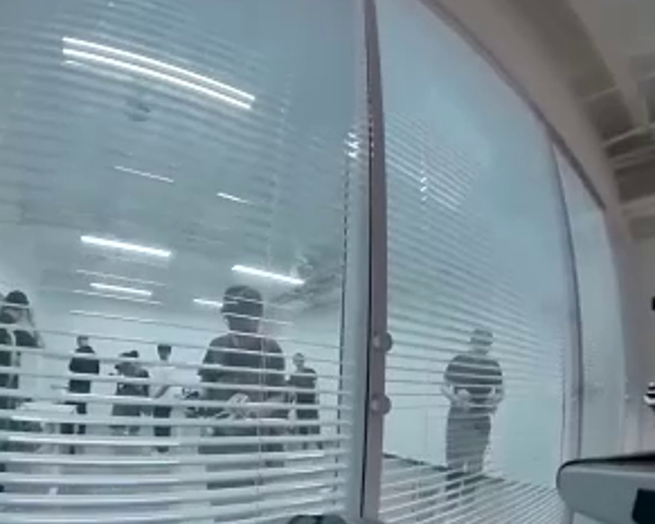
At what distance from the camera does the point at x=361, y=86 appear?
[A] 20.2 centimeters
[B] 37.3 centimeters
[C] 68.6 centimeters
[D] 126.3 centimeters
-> C
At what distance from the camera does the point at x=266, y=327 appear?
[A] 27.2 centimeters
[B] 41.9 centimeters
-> B
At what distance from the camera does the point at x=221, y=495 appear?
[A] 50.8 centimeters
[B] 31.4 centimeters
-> B
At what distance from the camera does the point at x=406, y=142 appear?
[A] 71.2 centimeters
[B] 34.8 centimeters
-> A
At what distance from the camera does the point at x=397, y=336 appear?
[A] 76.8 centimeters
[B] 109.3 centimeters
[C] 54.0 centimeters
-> C
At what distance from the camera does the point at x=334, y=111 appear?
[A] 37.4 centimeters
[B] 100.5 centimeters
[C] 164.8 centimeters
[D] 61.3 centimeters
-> D
